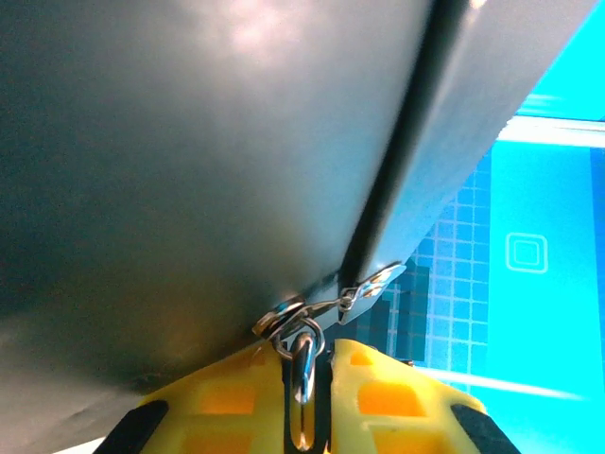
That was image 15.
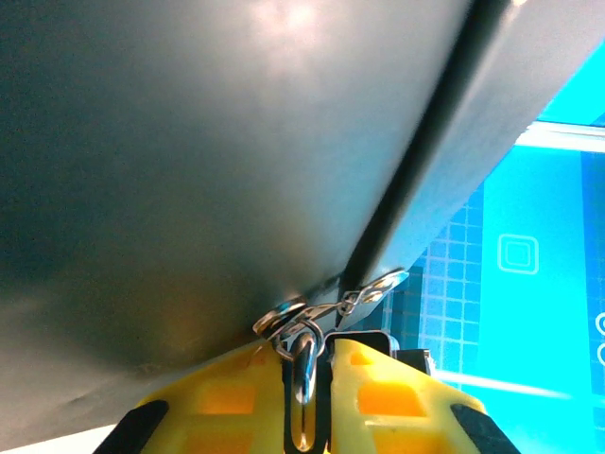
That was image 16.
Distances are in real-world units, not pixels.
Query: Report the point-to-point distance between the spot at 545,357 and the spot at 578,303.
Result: Approximately 11.9 cm.
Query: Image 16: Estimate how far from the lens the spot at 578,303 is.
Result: The camera is 66.4 cm from the spot at 578,303.
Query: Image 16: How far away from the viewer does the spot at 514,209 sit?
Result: 72.8 cm or so.
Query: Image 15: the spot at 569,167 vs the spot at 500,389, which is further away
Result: The spot at 569,167 is the more distant one.
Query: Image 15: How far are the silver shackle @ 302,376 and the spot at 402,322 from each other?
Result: Just about 66.1 cm.
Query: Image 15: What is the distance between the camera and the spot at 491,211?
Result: 72.5 cm.
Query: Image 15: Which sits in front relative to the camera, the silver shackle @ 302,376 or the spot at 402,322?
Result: That would be the silver shackle @ 302,376.
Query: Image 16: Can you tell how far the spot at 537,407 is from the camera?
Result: I'd say 62.3 cm.
